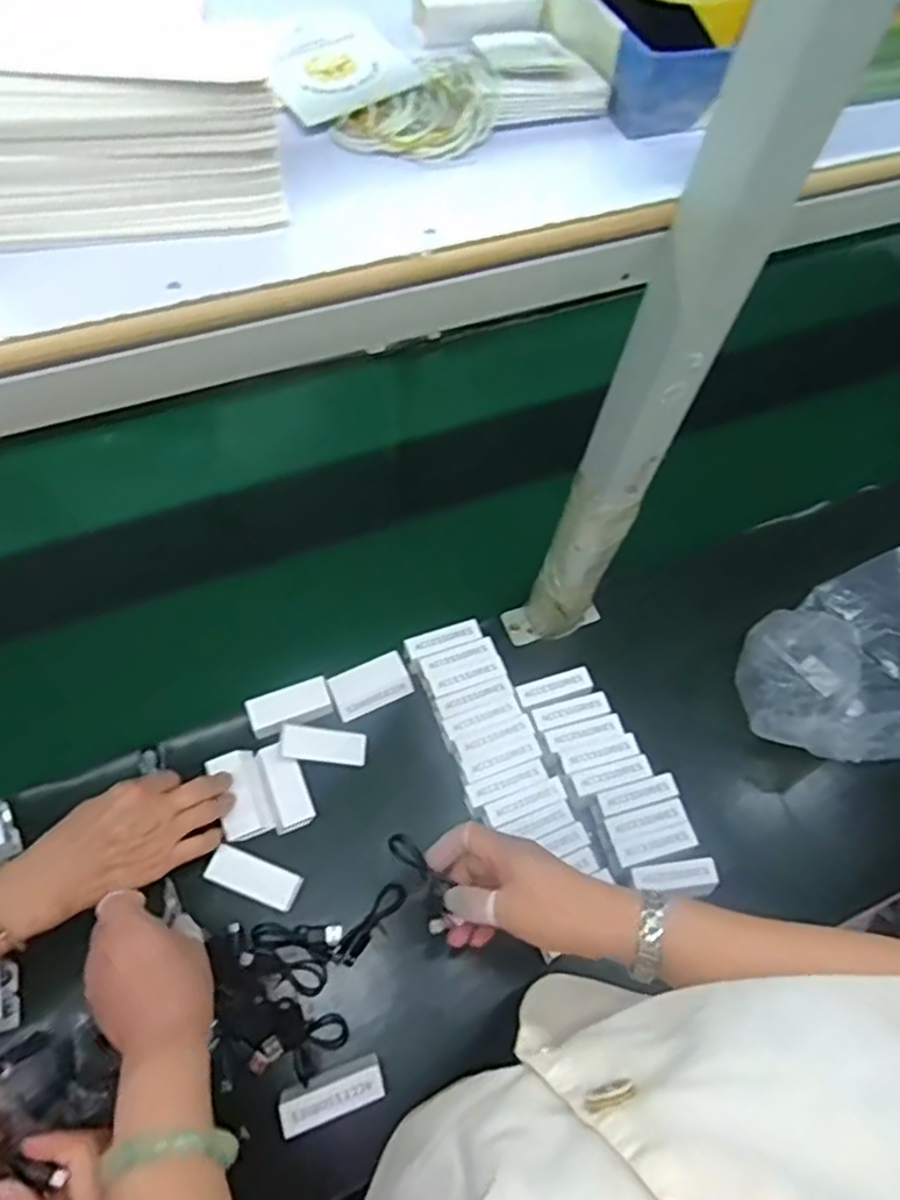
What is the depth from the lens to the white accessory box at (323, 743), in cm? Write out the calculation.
Opposite edges: (279, 741), (366, 751)
Actual span across the view ≈ 8.0 cm
Apparent span = sqrt((366 - 279)^2 + (751 - 741)^2) = 88 px
Focal length ≈ 700 px
Distance = focal length * actual span / apparent span = 700 * 8.0 / 88 = 63.6 cm
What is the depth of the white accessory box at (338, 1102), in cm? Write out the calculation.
Opposite edges: (278, 1118), (382, 1072)
Actual span across the view ≈ 8.6 cm
Apparent span = sqrt((382 - 278)^2 + (1118 - 1072)^2) = 114 px
Distance = focal length * actual span / apparent span = 700 * 8.6 / 114 = 52.8 cm
